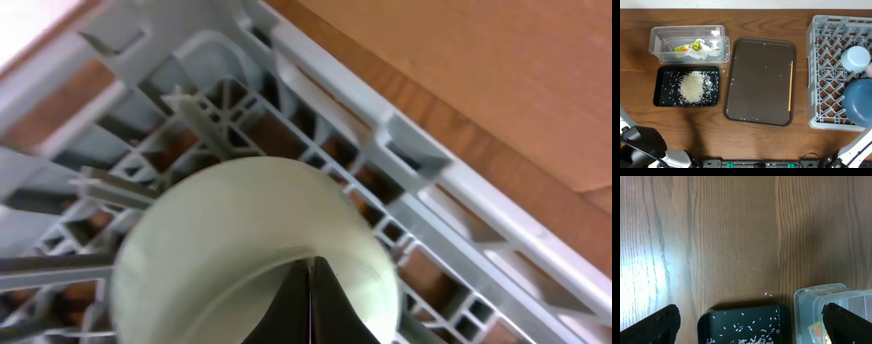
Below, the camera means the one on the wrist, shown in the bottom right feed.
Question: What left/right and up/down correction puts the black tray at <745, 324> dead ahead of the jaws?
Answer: That's 0.011 m left and 0.218 m down.

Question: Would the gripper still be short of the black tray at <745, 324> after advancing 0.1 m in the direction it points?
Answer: Yes.

